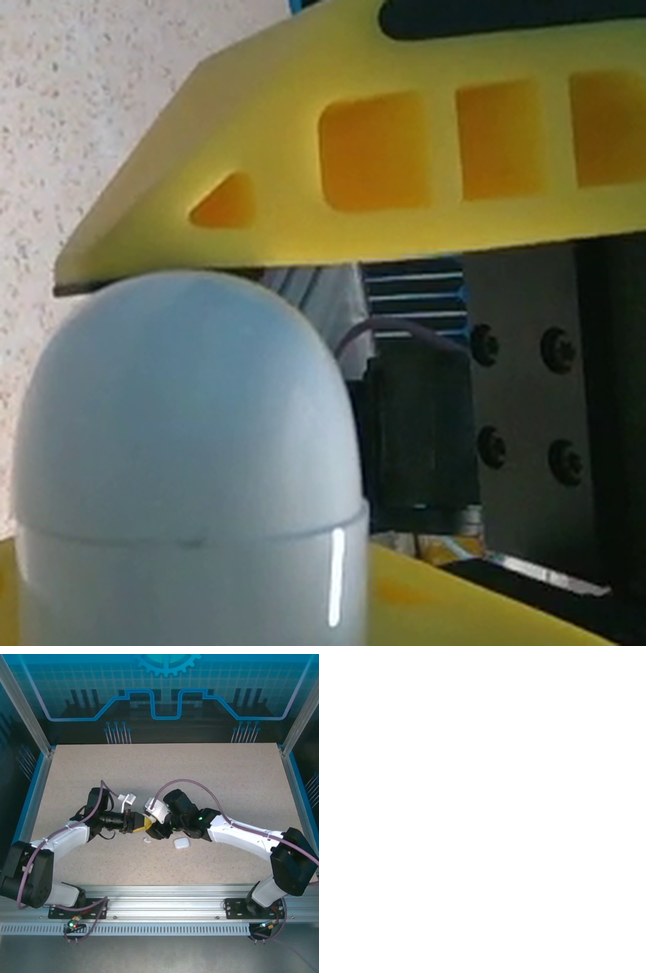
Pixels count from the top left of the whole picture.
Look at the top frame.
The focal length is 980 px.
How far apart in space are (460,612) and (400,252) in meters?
0.032

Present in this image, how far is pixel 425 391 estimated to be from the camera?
489 mm

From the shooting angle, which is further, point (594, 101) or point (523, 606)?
point (594, 101)

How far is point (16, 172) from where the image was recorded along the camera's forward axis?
13.17 inches

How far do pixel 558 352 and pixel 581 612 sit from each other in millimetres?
36

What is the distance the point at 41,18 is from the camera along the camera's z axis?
0.354 meters

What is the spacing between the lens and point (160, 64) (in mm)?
457

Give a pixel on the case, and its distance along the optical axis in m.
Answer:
(187, 569), 0.051 m

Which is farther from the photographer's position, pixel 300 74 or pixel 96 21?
pixel 96 21

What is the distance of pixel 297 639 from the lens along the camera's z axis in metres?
0.053

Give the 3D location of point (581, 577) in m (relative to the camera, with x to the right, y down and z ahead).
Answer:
(0.036, 0.036, 0.149)

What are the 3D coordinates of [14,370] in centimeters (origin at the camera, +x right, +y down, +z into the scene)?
(-10.7, 1.7, 33.1)

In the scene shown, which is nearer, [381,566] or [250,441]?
[250,441]

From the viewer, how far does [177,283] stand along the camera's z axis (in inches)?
2.37

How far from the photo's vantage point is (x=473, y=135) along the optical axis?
0.096 m

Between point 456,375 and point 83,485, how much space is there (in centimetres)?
44.3

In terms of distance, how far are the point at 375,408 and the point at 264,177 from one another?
418 mm

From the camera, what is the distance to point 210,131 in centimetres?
8.8
